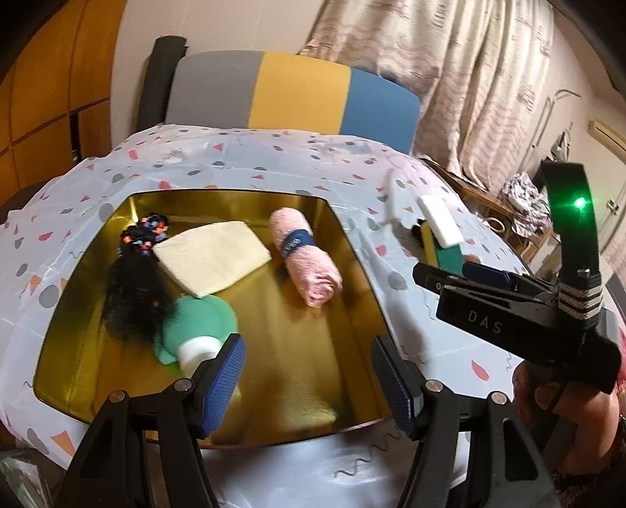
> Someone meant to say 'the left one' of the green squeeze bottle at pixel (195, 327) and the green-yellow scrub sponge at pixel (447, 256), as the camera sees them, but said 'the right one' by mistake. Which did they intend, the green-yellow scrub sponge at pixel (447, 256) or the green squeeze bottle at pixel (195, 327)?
The green squeeze bottle.
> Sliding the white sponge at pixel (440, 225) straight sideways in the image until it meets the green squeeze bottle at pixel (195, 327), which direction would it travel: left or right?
Left.
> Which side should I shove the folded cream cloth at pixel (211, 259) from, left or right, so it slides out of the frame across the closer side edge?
Right.
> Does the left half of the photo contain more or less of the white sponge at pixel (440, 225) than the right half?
Less.
